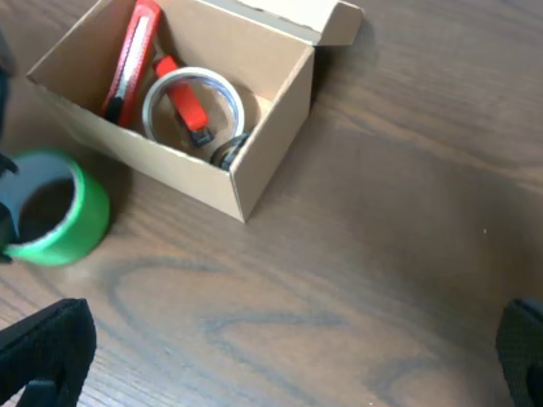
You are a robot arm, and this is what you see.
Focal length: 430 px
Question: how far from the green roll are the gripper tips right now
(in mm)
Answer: 291

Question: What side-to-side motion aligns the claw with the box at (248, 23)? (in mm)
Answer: left: 41

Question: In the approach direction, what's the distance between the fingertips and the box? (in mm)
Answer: 321

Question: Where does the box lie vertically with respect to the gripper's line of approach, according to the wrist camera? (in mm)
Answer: up: 37

